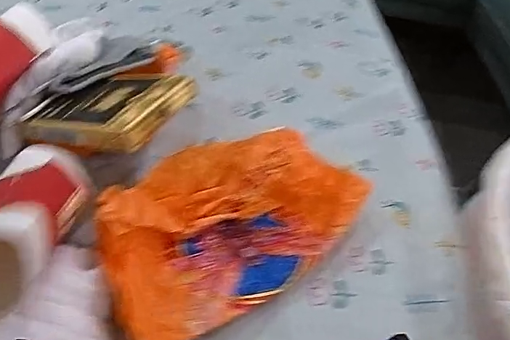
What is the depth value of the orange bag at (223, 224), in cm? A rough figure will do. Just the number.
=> 22
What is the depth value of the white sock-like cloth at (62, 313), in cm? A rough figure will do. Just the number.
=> 18
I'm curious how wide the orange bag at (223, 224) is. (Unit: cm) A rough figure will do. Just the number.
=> 9
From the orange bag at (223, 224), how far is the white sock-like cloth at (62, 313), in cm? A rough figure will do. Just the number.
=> 9
